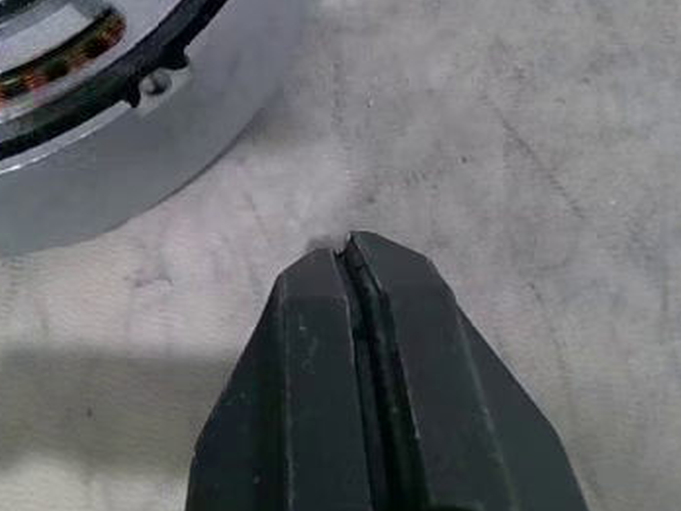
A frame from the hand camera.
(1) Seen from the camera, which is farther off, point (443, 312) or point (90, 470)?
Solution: point (90, 470)
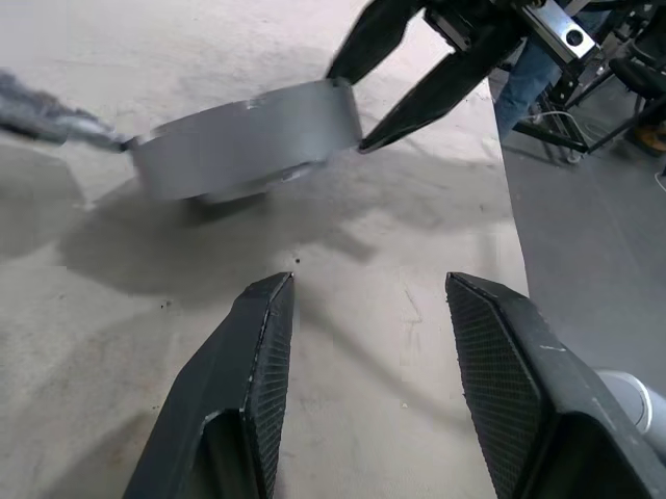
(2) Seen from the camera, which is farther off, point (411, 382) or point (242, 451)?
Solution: point (411, 382)
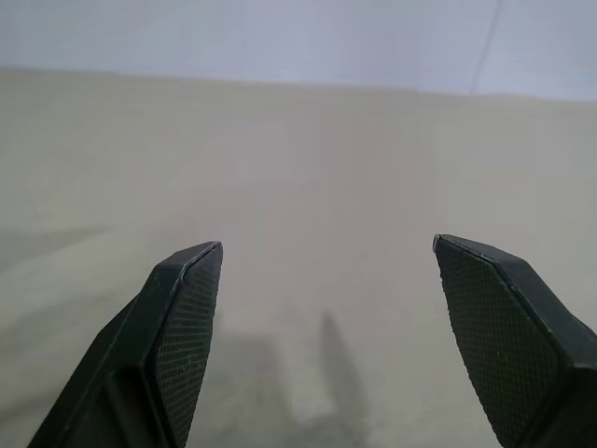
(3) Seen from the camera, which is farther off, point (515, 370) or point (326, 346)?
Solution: point (326, 346)
